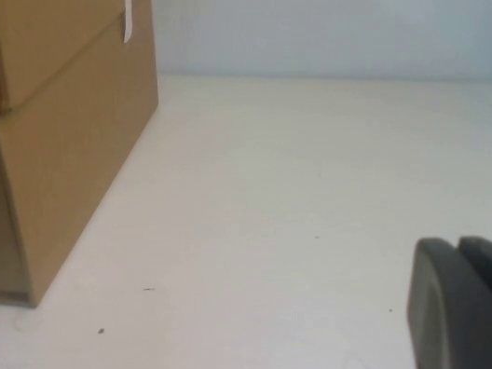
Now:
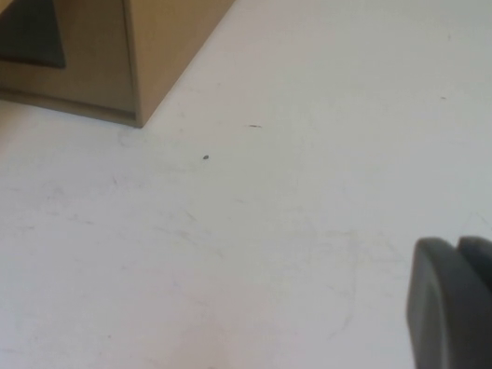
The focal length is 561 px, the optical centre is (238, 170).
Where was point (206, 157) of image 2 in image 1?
[101, 330]
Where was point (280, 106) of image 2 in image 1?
[172, 264]
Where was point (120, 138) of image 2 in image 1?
[14, 321]
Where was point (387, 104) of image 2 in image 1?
[269, 249]
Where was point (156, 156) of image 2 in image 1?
[51, 336]
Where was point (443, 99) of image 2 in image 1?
[318, 238]
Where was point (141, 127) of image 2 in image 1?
[35, 306]
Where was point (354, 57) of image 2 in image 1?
[238, 204]
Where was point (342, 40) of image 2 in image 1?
[227, 188]
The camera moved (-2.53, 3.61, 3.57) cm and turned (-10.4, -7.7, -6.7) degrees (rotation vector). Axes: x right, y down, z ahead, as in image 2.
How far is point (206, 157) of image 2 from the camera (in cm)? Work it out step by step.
Match in image 1: (101, 330)
Lens distortion: small
With the camera's turn undone = (101, 330) rotated by (10.4, 7.7, 6.7) degrees = (171, 210)
Shift in y = 210 - 157 = 53 px
Pixels from centre = 210 - 170 = 40 px
Depth = (focal length * move down - pixels from centre * move ahead) / shift = (561 * 3.61 - 40 * 3.57) / 53 = (2025.21 - 142.8) / 53 = 1882.41 / 53 = 35.5 cm
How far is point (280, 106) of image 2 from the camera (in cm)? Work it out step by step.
Match in image 1: (172, 264)
Lens distortion: small
With the camera's turn undone = (172, 264) rotated by (10.4, 7.7, 6.7) degrees = (244, 157)
Shift in y = 157 - 106 = 51 px
Pixels from centre = 157 - 170 = -13 px
Depth = (focal length * move down - pixels from centre * move ahead) / shift = (561 * 3.61 - (-13) * 3.57) / 51 = (2025.21 - (-46.41)) / 51 = 2071.62 / 51 = 40.6 cm
